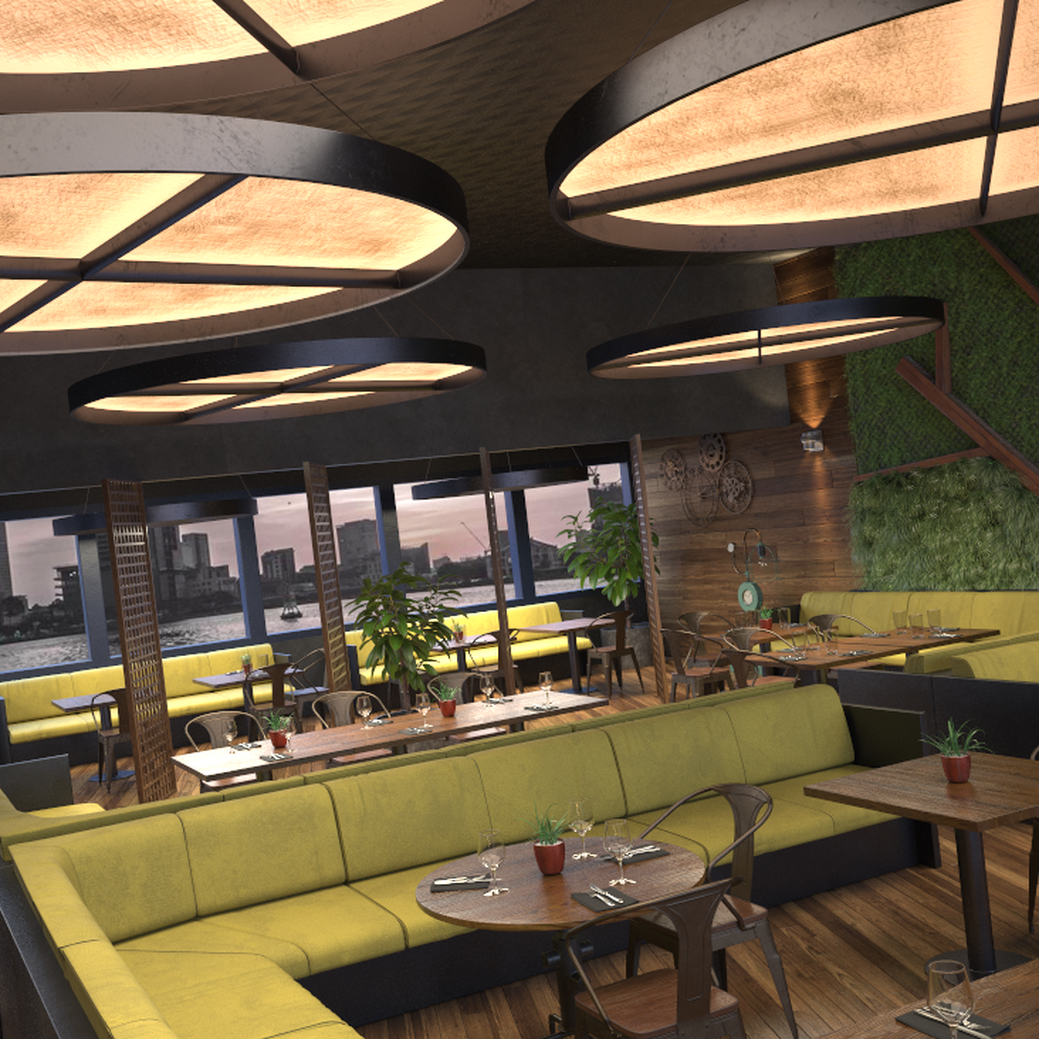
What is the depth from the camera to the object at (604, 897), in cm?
407.7
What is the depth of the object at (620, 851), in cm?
422.6
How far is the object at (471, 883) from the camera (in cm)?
441.9
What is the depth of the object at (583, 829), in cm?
460.1
